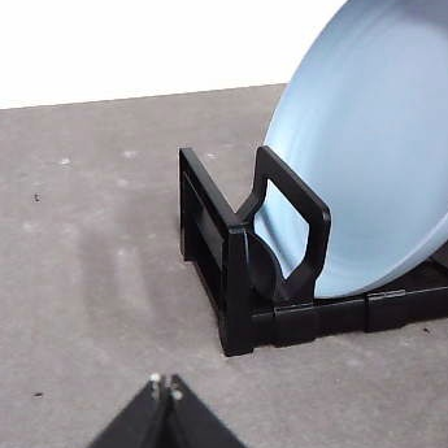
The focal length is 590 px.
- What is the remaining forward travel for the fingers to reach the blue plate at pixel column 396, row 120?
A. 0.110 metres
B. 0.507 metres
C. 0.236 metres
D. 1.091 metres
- C.
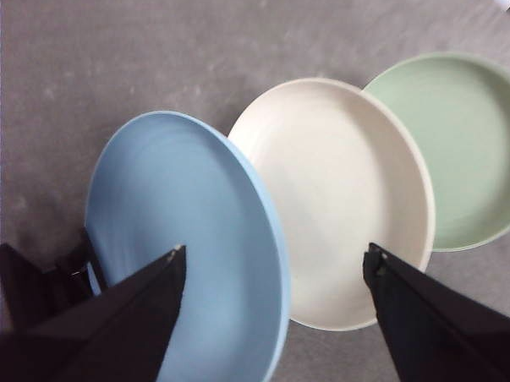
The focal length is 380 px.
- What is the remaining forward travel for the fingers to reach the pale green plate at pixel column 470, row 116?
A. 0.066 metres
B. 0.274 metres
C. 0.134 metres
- B.
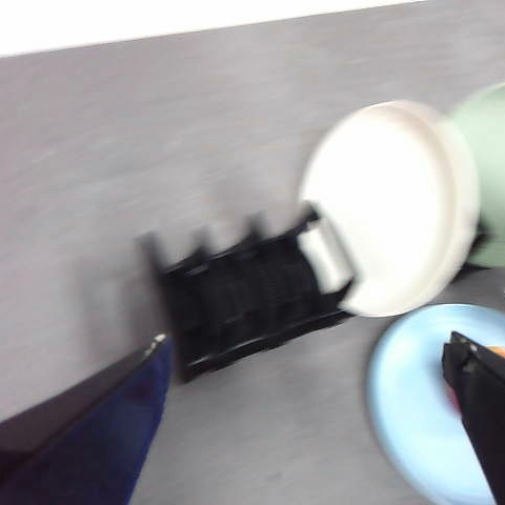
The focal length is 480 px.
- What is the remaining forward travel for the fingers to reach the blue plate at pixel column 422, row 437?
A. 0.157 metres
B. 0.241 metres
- B.
